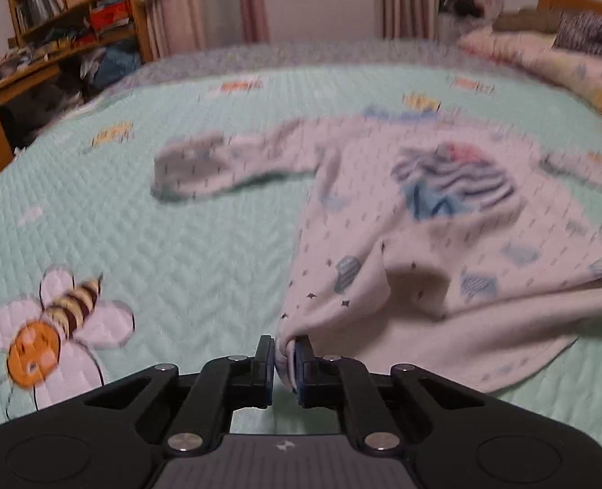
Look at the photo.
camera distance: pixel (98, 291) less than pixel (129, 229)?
Yes.
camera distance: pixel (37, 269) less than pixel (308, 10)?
Yes.
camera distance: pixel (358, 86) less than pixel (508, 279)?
No.
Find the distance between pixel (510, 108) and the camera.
Approx. 0.579 m.
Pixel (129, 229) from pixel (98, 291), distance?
Approx. 0.084 m.
